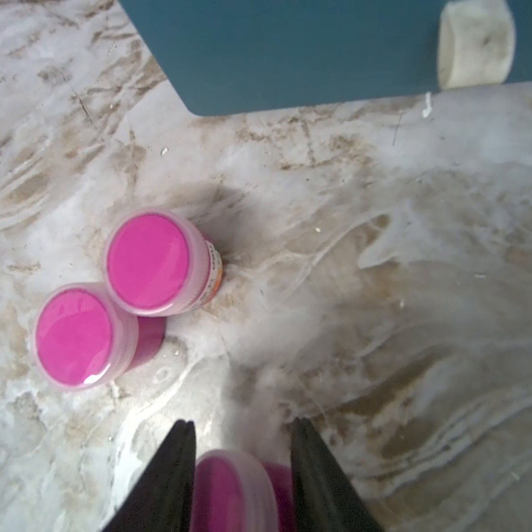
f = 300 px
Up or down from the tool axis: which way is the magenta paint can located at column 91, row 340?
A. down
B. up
B.
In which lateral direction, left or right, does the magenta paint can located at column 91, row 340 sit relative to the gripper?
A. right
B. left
B.
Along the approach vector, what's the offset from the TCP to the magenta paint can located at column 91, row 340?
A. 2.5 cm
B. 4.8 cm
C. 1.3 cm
C.
